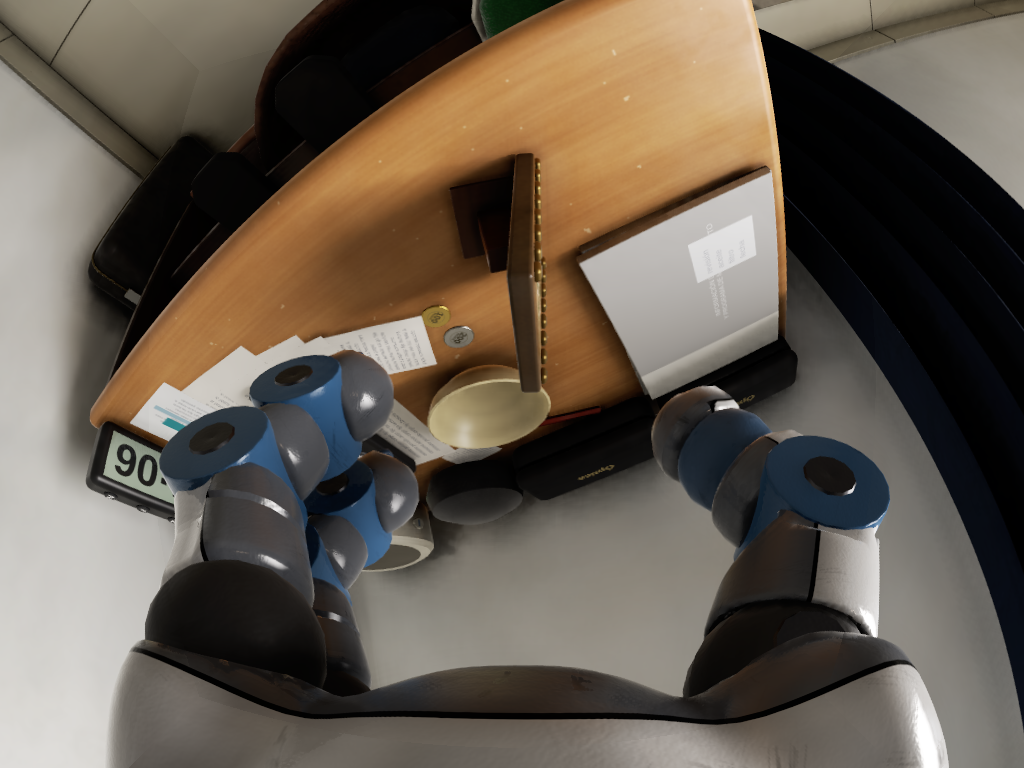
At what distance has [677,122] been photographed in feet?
0.712

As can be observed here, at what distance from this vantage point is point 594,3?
0.525 ft

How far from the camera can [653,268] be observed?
0.949 ft

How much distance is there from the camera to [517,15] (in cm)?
27.3

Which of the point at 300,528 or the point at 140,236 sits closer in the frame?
the point at 300,528

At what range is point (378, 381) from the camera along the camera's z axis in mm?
99

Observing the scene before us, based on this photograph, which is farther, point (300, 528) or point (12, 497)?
point (12, 497)

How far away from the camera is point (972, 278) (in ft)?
0.864

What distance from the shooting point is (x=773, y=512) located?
0.070 meters

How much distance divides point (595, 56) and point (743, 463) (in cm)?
20.0

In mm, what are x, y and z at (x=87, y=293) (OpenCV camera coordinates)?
(-565, -120, 424)

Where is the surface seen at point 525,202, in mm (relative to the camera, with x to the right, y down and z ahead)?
(6, -79, 190)

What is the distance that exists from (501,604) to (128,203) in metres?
0.718

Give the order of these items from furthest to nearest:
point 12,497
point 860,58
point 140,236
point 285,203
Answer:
point 860,58 > point 140,236 > point 12,497 > point 285,203

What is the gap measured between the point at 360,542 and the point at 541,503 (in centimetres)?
45.2

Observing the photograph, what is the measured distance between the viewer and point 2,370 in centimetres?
28.4

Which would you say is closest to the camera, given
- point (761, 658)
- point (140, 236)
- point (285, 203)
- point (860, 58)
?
point (761, 658)

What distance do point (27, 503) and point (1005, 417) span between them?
2.943ft

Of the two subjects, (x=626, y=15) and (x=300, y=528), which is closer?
(x=300, y=528)

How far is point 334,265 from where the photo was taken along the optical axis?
0.253 metres

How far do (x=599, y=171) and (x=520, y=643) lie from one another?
472mm

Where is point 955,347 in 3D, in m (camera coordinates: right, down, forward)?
(0.380, -0.031, 0.266)

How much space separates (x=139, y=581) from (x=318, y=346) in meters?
0.382
